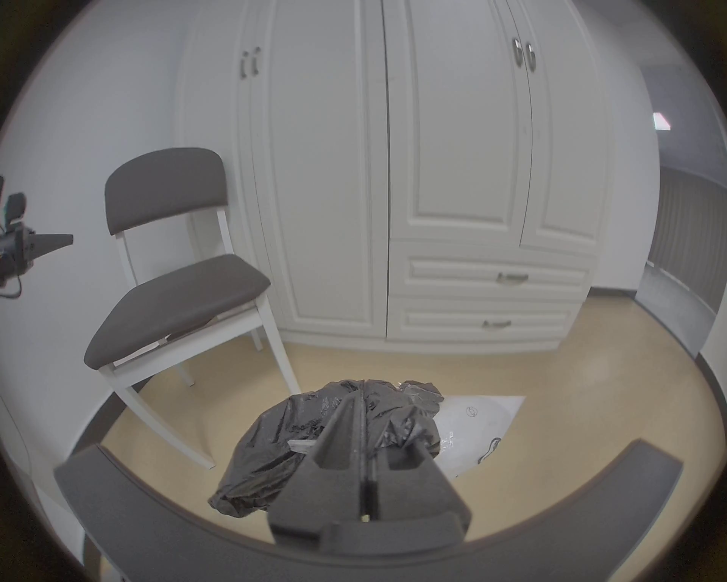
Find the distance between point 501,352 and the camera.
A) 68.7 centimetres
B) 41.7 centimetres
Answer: A
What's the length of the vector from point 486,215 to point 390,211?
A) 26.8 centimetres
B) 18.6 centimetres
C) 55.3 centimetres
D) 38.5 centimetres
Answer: A
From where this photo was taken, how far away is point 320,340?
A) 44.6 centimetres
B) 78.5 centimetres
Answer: B
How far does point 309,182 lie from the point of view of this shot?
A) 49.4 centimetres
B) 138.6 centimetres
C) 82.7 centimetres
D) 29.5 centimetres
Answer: A
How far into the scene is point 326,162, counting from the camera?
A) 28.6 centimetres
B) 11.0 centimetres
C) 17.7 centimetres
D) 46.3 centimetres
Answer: D
